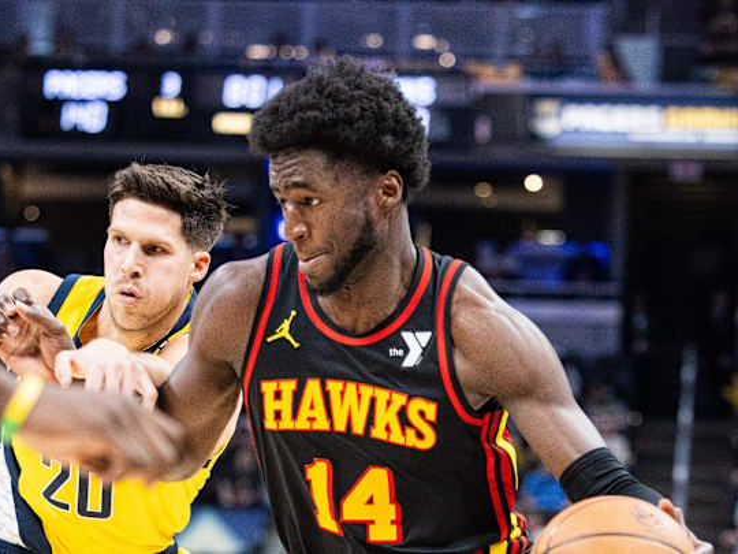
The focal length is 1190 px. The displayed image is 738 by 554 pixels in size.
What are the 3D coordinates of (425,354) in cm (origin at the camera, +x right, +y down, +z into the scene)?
(15, 21, 316)

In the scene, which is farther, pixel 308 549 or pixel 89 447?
pixel 308 549

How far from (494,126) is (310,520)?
10.6 m

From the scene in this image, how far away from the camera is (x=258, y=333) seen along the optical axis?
3.29 meters

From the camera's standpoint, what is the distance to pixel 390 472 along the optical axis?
3.19 metres

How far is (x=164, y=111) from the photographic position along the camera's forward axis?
1250 centimetres

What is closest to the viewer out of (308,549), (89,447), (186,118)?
(89,447)

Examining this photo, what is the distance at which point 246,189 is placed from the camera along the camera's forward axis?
16.4 m

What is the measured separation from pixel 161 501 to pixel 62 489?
0.32 meters

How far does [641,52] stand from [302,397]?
11.7 metres

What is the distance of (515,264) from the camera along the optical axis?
50.2 ft

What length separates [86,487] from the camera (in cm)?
380

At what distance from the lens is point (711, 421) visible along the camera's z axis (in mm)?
14166

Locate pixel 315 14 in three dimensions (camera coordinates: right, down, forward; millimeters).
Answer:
(-686, -3340, 15139)

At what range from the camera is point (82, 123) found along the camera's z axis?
12431mm

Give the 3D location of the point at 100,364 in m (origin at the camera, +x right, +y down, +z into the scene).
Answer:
(-0.69, 0.22, 3.05)

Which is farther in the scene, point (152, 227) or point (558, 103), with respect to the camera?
point (558, 103)

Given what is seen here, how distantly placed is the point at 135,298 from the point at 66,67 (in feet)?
30.3

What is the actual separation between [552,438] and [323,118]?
1.02 meters

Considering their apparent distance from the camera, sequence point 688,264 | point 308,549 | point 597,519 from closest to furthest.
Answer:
point 597,519
point 308,549
point 688,264

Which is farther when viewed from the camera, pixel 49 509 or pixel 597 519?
pixel 49 509

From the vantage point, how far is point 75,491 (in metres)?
3.80

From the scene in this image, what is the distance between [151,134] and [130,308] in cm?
902
